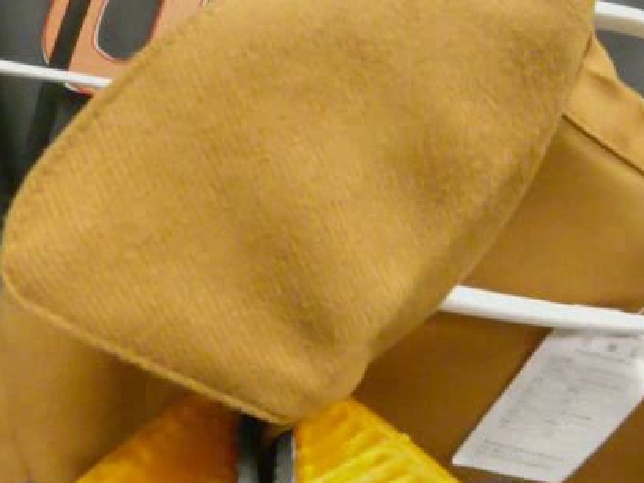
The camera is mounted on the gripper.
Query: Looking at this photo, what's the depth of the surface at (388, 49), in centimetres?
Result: 9.0 centimetres.
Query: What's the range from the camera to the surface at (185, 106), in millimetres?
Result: I'd say 84 millimetres.
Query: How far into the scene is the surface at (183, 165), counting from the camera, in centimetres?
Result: The depth is 8.5 centimetres.
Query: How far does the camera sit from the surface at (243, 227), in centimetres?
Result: Close to 8.7 centimetres.
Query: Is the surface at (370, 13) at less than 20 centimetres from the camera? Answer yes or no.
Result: yes
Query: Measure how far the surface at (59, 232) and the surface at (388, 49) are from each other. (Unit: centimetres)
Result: The distance is about 7.2 centimetres.
